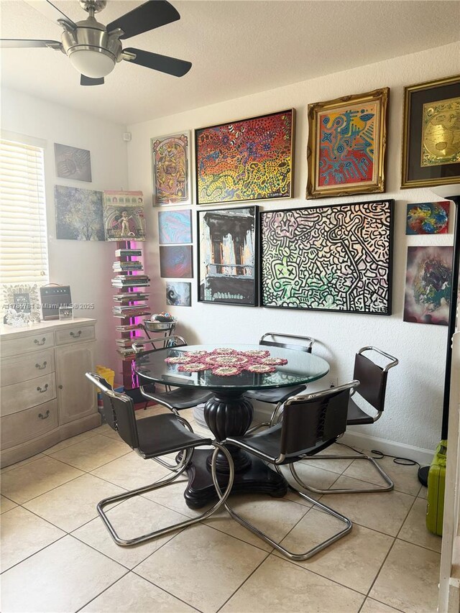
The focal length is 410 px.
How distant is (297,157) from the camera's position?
3197mm

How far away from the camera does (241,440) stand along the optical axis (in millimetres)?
2137

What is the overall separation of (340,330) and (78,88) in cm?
277

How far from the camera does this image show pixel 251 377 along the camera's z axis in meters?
2.27

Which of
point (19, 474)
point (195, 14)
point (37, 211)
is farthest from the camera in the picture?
point (37, 211)

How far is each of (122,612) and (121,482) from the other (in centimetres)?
101

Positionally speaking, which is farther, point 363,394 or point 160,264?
point 160,264

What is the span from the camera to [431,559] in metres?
1.89

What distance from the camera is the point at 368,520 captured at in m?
2.19

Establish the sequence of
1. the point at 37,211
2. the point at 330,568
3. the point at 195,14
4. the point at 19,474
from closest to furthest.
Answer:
1. the point at 330,568
2. the point at 195,14
3. the point at 19,474
4. the point at 37,211

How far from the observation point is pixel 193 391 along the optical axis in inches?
115

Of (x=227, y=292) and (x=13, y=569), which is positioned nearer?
(x=13, y=569)

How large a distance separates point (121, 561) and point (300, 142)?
2.94 m

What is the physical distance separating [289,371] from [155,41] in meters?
2.13

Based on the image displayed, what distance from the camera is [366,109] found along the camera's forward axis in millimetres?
2846

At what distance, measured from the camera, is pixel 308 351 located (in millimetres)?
3133

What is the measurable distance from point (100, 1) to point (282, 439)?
7.47 feet

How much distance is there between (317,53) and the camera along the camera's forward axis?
2.67m

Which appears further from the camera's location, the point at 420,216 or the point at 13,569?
the point at 420,216

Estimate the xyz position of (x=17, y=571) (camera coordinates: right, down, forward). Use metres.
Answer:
(-0.95, 1.19, 1.85)

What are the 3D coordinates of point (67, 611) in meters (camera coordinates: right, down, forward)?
(-0.64, 1.21, 1.64)

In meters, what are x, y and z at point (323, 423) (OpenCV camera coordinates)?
(0.44, 0.56, 1.97)

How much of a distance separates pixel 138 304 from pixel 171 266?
1.61 feet
